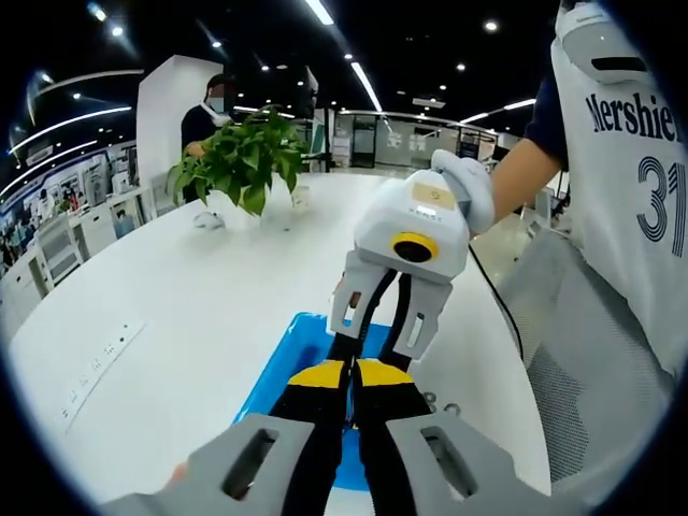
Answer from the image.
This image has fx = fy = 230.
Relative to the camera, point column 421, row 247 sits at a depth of 12.4 centimeters.
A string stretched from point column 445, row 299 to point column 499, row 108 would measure 592.2 centimeters.
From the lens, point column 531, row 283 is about 29.9 centimeters away.
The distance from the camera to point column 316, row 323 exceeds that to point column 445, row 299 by 8.6 centimeters.
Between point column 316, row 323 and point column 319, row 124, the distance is 173.7 centimeters.
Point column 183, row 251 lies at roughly 48.0 centimeters from the camera.
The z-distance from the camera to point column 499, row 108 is 345.4 centimeters.
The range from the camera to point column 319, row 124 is 154.8 centimeters.
